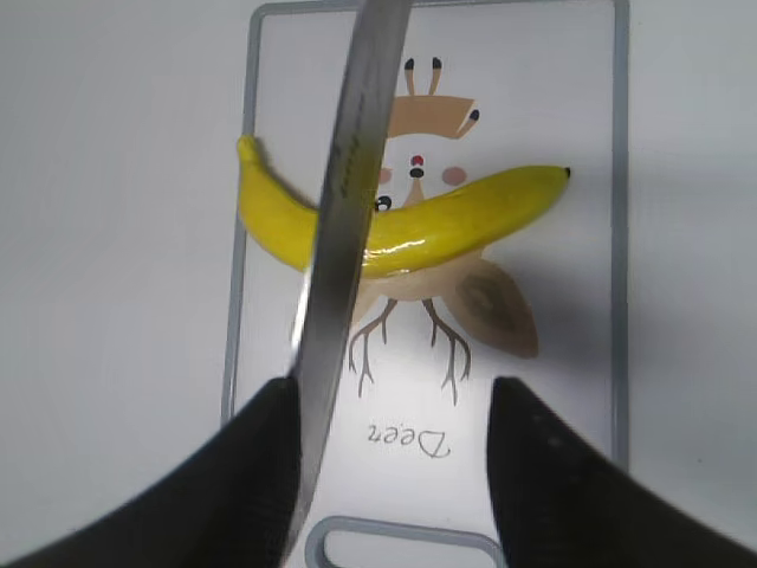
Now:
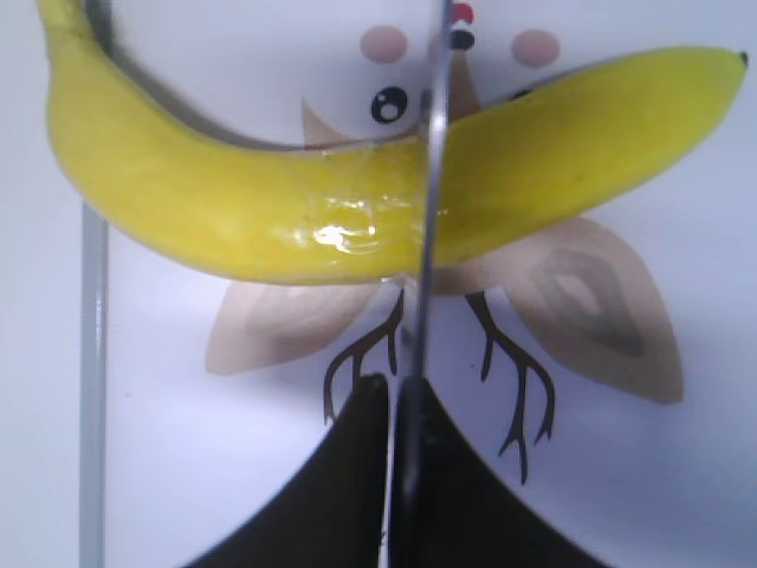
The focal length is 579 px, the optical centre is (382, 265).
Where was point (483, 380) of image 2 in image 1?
[432, 346]
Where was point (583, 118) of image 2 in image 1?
[460, 210]
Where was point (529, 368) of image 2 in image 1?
[456, 340]
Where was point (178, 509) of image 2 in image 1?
hidden
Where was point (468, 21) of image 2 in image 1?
[421, 164]
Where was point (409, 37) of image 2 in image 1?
[393, 172]
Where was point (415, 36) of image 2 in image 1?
[396, 172]
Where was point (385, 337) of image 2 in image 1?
[379, 324]
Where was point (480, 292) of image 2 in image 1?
[429, 299]
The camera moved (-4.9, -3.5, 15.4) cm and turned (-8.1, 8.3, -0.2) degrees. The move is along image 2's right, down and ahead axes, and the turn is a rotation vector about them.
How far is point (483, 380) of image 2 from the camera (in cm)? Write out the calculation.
Match in image 1: (432, 346)
Lens distortion: small
Without the rotation = (432, 346) rotated by (8.1, -8.3, 0.2) degrees = (348, 263)
Shift in x = 348 − 483 = -135 px
Pixels from centre = 348 − 382 = -34 px
Depth = (focal length × move right − pixels from centre × move ahead) / shift = (579 × (-4.9) − (-34) × 15.4) / (-135) = (-2837.1 − (-523.6)) / (-135) = -2313.5 / (-135) = 17.1 cm
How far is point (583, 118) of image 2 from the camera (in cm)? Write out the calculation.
Match in image 1: (460, 210)
Lens distortion: small
Without the rotation = (460, 210) rotated by (8.1, -8.3, 0.2) degrees = (377, 127)
Shift in x = 377 − 583 = -206 px
Pixels from centre = 377 − 382 = -5 px
Depth = (focal length × move right − pixels from centre × move ahead) / shift = (579 × (-4.9) − (-5) × 15.4) / (-206) = (-2837.1 − (-77)) / (-206) = -2760.1 / (-206) = 13.4 cm
